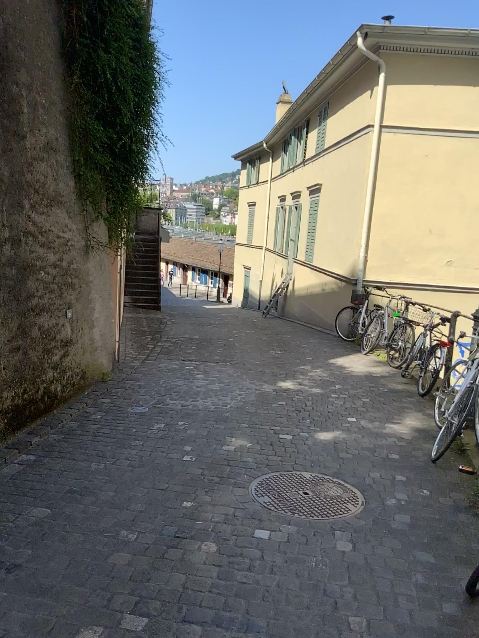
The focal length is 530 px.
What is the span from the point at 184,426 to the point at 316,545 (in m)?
2.03

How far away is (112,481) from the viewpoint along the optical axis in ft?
10.9

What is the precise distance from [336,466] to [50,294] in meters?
2.83

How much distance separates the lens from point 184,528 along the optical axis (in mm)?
2775

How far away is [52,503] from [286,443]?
1892 mm

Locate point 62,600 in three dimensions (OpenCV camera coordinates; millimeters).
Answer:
(-724, 1154, 2156)

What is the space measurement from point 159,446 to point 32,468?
92 cm

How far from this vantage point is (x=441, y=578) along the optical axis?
2.44 metres

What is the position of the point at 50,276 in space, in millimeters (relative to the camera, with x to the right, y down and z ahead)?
(-1684, -358, 4684)

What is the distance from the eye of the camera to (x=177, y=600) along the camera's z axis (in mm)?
2172

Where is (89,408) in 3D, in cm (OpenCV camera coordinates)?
(-138, 84, 484)

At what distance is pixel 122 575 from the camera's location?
7.65 ft

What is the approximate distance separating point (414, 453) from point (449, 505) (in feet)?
2.90

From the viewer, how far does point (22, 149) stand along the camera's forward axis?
4125 mm

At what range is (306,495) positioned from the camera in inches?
129

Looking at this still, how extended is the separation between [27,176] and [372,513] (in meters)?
3.55

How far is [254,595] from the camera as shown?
88.1 inches

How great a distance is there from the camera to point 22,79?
4.22m
